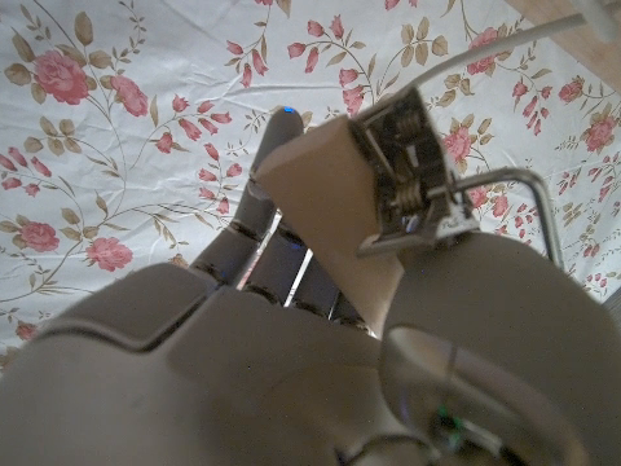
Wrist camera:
the spot at pixel (249, 22) camera range ... 0.323 m
depth to the spot at pixel (52, 201) ... 0.366 m
the spot at pixel (82, 282)-to-spot at pixel (545, 166) depth gap ... 0.097 m
the spot at pixel (47, 179) depth (from camera) ... 0.353 m
the spot at pixel (616, 130) or the spot at pixel (366, 58) farther away ... The spot at pixel (616, 130)
